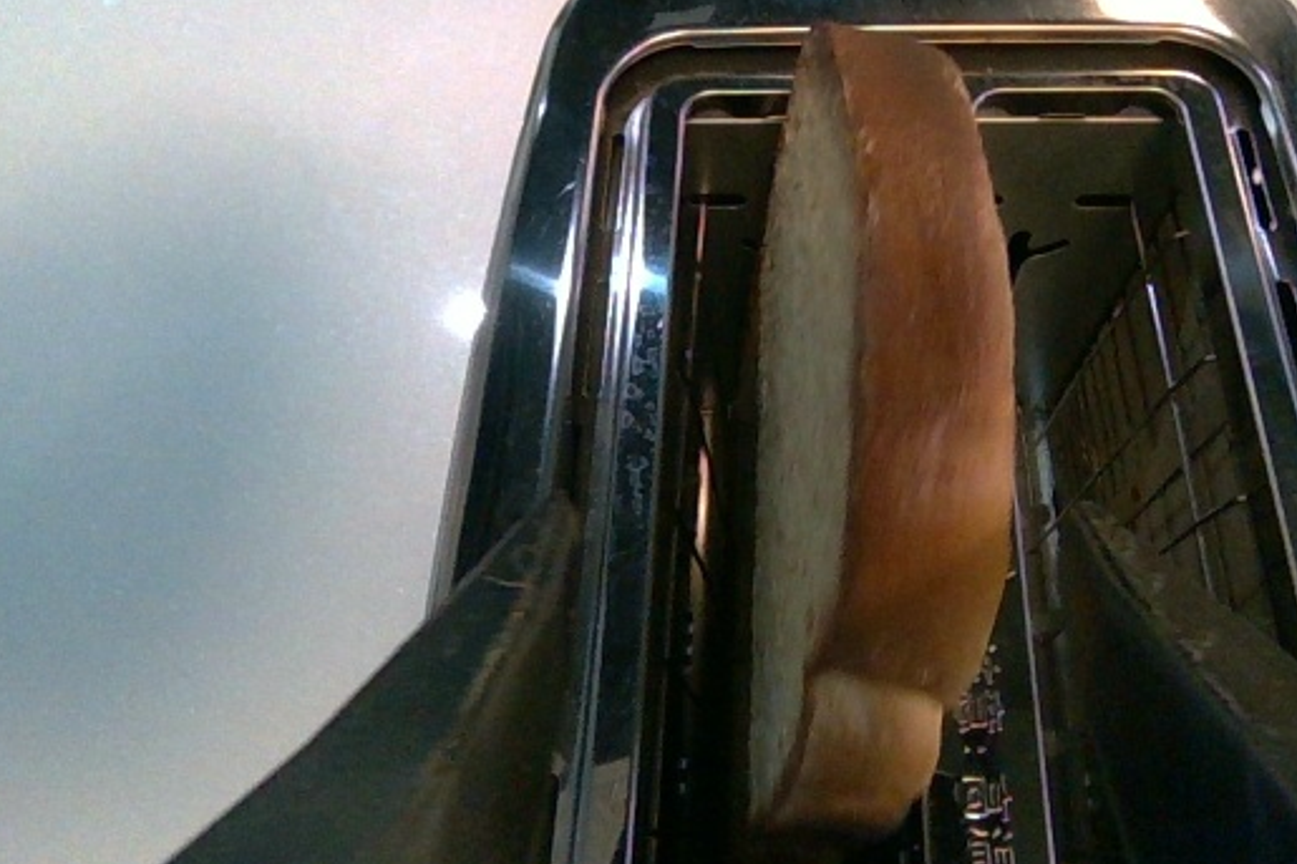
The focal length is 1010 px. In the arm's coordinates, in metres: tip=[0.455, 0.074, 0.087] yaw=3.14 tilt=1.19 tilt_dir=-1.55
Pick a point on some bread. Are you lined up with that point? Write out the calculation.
Bread: pixel (885, 399)
Spot straight below the gripper: (810, 540)
Error right in the image ≈ 0.008 m
Error up in the image ≈ 0.012 m
Image right, in the arm's axes = (cos(yaw), sin(yaw)) = (cos(3.14), sin(3.14)) = (-1.000, 0.002)
Image up, in the arm's axes = (-sin(yaw), cos(yaw)) = (-0.002, -1.000)
Move = error right · image right + error up · image up = 0.008 · (-1.000, 0.002) + 0.012 · (-0.002, -1.000) = (-0.008, -0.012) m
New position = tip + move = (0.455, 0.074) + (-0.008, -0.012) = (0.447, 0.062) m
Length of the move = √((-0.008)² + (-0.012)²) = 0.014 m
Lined up (within 0.02 m)? 0.014 < 0.02, so yes
